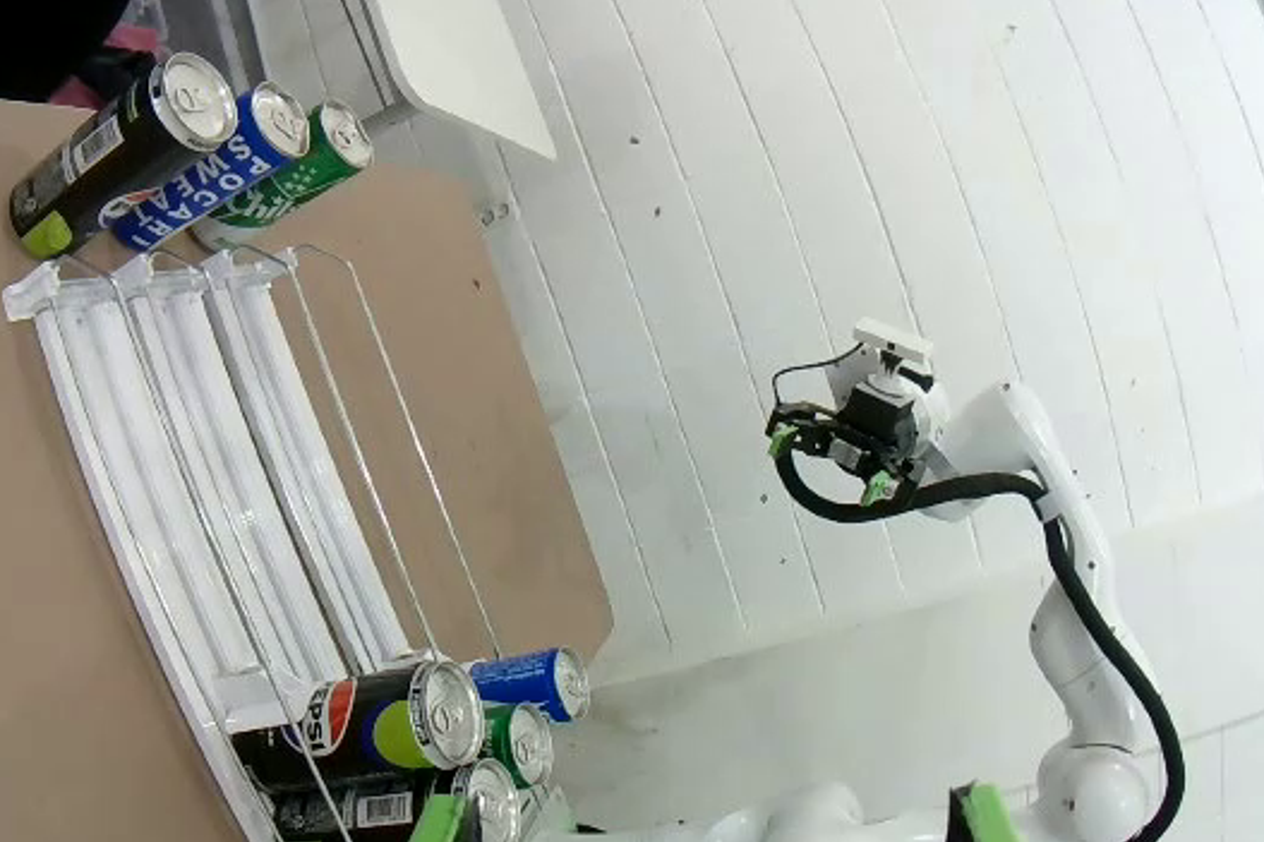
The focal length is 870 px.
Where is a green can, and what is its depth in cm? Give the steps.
Position in the image: (516, 742)
Edges: (516, 706), (516, 783)
Span in the image = 783 − 706 = 77 px
Real span ≈ 4.5 cm
Distance from the camera = focal length × real span / span in the image = 870 × 4.5 / 77 = 50.8 cm
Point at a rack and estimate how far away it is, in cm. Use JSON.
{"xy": [238, 545], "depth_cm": 50.1}
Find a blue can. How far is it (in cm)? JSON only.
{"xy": [269, 137], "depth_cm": 41.7}
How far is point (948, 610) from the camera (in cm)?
183.5
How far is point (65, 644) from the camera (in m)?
0.375
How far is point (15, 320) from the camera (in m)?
0.378
